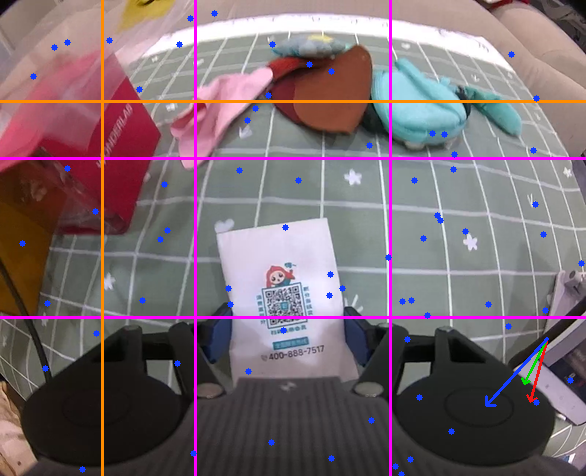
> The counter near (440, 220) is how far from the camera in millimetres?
189 mm
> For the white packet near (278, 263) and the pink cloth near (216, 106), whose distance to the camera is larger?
The pink cloth
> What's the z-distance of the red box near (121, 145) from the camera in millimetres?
182 mm
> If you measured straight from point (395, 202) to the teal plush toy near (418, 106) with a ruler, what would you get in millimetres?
91 mm
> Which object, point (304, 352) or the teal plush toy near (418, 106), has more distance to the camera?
The teal plush toy near (418, 106)
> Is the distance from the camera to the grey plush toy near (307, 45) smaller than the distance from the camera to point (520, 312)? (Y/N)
N
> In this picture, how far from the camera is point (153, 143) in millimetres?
230 mm
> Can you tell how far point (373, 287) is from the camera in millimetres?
178 mm
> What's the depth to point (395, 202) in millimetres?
197 mm
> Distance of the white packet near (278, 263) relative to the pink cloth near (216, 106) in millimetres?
170 mm
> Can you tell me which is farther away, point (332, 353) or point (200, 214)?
Point (200, 214)
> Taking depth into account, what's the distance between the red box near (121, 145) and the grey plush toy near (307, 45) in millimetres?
197 mm
